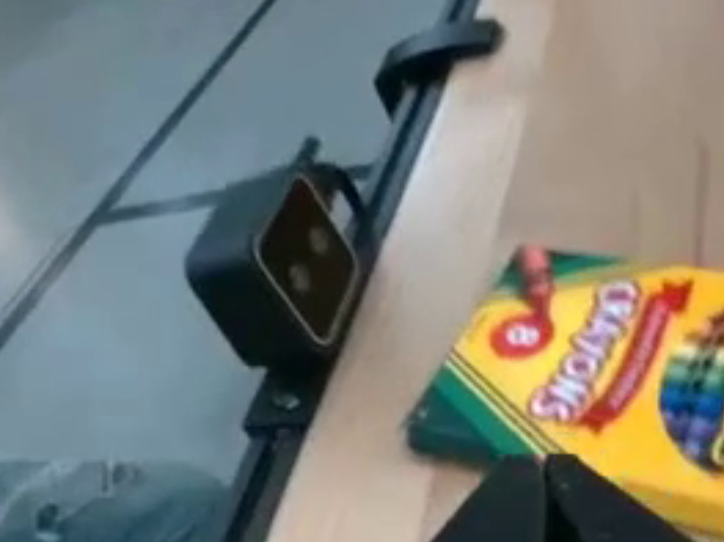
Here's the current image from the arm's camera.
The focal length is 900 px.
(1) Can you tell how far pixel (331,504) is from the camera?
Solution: 9.6 in
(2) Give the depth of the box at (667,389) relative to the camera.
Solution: 8.4 in
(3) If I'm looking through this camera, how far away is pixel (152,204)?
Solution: 96.7 in
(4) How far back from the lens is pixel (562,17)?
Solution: 16.6 in
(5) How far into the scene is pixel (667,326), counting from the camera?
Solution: 9.0 in
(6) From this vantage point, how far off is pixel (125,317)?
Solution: 80.5 in
